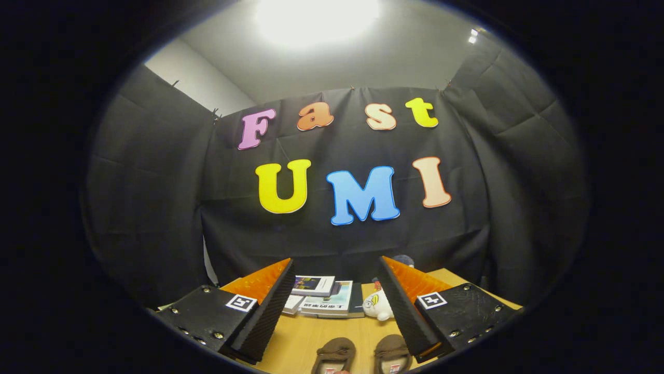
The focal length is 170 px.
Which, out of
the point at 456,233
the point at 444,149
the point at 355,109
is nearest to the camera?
the point at 456,233

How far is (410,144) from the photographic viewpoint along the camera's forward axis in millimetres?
868

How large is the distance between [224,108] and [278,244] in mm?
1986

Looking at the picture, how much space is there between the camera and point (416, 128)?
881mm

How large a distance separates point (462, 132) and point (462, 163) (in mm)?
258

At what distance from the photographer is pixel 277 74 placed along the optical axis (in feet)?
5.491

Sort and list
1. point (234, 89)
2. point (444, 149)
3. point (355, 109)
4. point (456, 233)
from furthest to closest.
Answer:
point (234, 89)
point (355, 109)
point (444, 149)
point (456, 233)

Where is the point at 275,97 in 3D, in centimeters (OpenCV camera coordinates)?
(-96.8, -172.7, 215.5)

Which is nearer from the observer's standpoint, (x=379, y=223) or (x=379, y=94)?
(x=379, y=223)

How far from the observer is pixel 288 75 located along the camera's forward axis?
1724 mm

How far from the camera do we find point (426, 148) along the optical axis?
2.782ft

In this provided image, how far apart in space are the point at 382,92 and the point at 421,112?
0.329m

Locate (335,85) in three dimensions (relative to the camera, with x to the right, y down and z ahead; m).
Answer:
(-0.011, -1.757, 1.968)

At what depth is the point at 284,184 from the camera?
3.018 feet

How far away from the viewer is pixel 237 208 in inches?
36.00

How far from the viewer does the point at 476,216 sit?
67.9cm

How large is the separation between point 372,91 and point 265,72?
1.733m

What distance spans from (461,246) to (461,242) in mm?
29

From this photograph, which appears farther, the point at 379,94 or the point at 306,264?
the point at 379,94

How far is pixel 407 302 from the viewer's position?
0.072 meters

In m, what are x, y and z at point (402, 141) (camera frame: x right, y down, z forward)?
(0.377, -0.340, 0.878)

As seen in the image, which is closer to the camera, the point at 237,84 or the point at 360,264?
the point at 360,264

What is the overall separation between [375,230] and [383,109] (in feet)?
2.748
